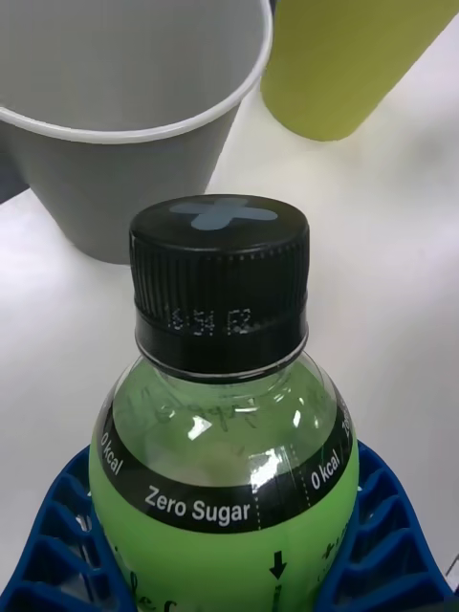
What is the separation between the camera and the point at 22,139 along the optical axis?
0.202m

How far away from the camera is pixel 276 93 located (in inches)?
18.96

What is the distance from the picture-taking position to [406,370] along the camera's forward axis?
44.1 cm

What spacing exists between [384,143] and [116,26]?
389 mm

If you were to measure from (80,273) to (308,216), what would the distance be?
0.282m

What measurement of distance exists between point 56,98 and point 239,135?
0.225m

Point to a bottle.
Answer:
(224, 429)

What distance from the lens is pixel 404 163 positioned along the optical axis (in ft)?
1.756

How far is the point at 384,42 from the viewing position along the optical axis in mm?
363

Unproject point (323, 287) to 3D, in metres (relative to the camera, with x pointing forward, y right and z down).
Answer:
(0.452, 0.115, -0.025)

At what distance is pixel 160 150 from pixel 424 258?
0.409 meters

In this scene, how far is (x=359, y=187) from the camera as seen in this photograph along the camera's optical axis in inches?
19.94

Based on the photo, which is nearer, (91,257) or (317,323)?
(91,257)

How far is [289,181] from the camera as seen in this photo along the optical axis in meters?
0.488

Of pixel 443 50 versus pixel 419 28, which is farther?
pixel 443 50

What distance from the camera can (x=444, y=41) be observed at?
0.634m

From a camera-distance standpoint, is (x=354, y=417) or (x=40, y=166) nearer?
(x=40, y=166)

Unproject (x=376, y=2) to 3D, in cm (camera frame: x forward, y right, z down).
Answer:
(32.6, 13.0, -26.7)
